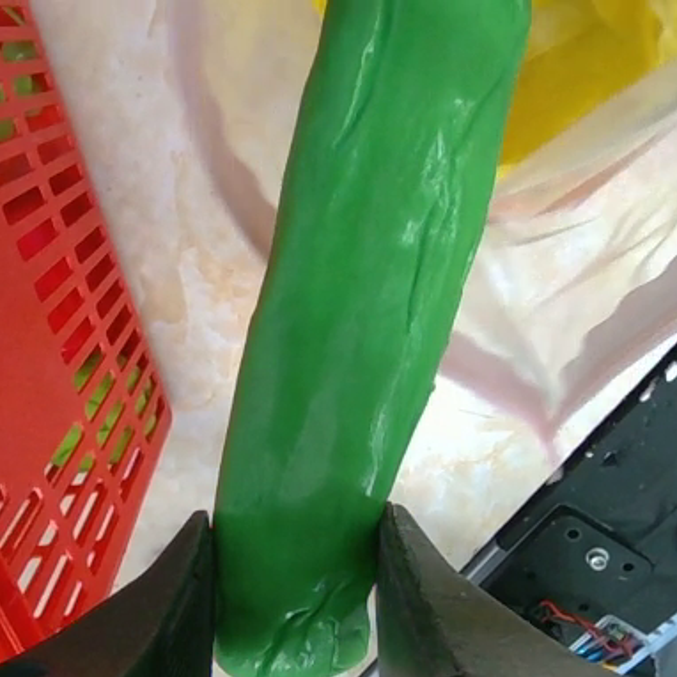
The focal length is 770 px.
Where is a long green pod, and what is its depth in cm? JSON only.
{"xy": [364, 303], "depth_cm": 12.2}
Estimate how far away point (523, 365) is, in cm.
41.5
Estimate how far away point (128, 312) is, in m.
0.42
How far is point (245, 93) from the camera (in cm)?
37.1
